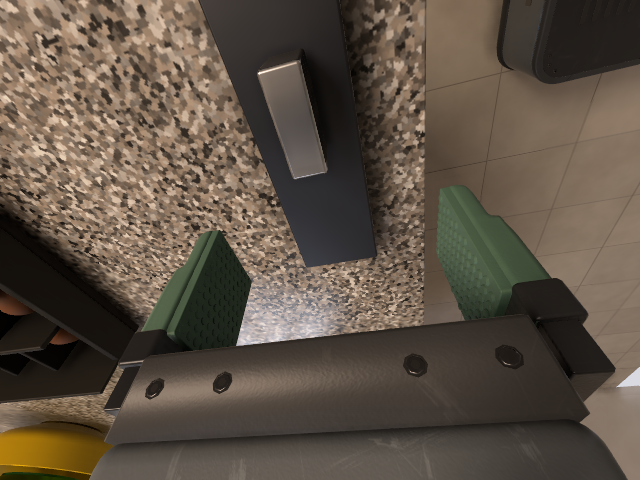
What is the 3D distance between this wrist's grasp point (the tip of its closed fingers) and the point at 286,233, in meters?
0.155

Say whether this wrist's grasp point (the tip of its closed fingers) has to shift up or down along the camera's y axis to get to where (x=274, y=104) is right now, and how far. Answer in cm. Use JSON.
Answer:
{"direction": "up", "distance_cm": 6.9}

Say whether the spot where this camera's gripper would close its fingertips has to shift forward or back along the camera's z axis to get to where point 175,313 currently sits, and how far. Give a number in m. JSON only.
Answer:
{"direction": "back", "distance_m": 0.037}

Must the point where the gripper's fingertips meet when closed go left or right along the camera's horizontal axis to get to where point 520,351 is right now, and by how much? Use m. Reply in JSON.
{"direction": "right", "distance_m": 0.034}

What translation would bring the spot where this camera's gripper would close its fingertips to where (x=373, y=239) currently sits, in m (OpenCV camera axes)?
(0.042, -0.001, 0.116)

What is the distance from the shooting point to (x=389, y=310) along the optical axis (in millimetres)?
367

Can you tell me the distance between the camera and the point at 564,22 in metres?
0.582

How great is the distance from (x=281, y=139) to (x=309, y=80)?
0.117ft

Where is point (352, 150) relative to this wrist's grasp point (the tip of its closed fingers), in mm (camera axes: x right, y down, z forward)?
(17, -62, 62)

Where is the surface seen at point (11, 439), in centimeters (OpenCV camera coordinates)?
(-67.4, 43.6, 61.1)

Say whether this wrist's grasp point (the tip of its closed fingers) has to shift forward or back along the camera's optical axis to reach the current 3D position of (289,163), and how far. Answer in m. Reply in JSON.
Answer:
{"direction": "forward", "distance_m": 0.032}

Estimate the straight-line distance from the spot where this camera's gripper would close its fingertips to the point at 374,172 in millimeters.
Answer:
125

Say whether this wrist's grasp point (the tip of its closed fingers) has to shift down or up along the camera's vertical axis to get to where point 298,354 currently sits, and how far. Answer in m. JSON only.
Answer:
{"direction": "down", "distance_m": 0.026}

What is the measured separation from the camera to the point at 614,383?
238.9cm

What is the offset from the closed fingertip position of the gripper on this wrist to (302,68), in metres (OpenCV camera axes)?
(-0.014, -0.082, 0.001)

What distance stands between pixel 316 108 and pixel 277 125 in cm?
3.1

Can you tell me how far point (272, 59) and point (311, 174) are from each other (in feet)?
0.206

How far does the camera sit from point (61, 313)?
30.1cm

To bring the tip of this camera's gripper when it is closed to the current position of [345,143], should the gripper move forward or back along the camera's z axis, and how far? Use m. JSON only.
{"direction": "forward", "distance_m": 0.058}

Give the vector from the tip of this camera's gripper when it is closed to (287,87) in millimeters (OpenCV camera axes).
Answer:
(-21, -75, 5)
